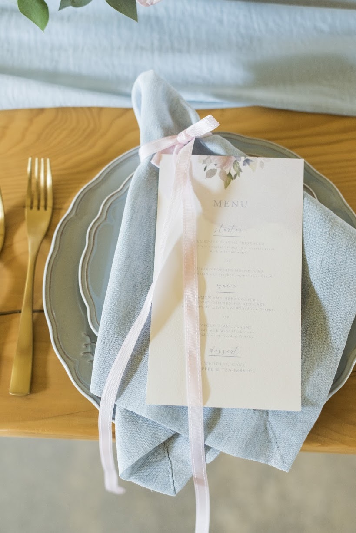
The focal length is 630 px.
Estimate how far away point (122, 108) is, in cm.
60.5
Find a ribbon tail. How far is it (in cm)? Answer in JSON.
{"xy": [128, 351], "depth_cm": 48.3}
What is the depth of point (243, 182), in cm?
51.1
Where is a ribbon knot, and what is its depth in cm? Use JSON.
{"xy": [178, 140], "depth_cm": 51.4}
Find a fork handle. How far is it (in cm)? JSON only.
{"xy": [24, 334], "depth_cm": 52.3}
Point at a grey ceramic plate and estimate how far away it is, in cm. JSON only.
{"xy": [105, 252], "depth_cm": 52.4}
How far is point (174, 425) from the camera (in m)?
0.48
